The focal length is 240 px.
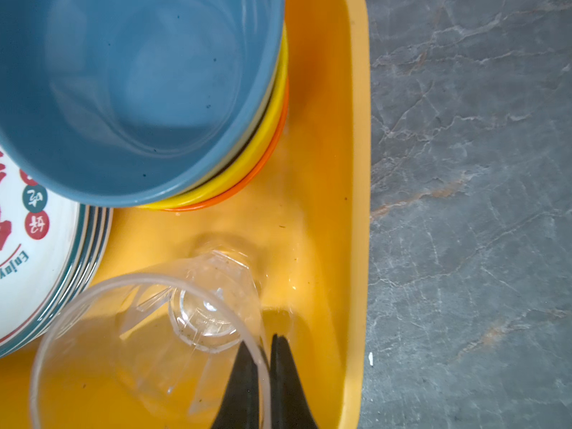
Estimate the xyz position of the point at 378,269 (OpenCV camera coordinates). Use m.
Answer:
(0.064, 0.037, 0.180)

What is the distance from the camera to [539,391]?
0.19 meters

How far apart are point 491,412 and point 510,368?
3.2 cm

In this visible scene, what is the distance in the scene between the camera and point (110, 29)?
3.96 inches

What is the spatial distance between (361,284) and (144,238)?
5.89 inches

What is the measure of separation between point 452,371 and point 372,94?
0.629 feet

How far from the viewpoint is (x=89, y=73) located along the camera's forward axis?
10.2cm

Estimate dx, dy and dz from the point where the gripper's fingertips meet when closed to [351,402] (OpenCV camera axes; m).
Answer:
(0.038, 0.025, 0.012)

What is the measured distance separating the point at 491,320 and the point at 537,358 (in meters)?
0.04

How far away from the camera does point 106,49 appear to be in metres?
0.10

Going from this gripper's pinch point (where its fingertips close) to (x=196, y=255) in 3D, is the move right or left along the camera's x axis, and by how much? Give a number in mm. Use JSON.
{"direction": "left", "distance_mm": 55}

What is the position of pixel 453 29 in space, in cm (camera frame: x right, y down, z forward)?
(11.5, -12.1, 18.0)

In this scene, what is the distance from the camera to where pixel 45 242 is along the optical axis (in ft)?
0.45

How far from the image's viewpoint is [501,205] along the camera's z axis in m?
0.18

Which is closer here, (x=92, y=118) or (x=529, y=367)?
(x=92, y=118)

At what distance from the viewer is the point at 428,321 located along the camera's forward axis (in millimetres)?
182

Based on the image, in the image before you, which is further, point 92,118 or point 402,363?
point 402,363

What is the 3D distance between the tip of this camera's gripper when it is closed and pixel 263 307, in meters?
0.08

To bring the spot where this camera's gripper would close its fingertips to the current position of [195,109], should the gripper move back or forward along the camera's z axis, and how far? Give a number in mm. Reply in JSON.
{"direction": "forward", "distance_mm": 17}

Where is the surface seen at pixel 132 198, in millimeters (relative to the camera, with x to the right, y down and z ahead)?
(-52, -5, 76)

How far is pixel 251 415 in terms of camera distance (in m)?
0.06

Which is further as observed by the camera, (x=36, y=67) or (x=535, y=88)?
(x=535, y=88)

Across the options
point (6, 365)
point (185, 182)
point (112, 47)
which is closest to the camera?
point (185, 182)

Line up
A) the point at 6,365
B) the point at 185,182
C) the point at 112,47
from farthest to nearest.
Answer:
the point at 6,365 → the point at 112,47 → the point at 185,182

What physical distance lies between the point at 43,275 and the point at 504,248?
30.3 cm

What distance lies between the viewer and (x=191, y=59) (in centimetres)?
10.8

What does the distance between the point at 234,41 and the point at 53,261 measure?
0.15 meters
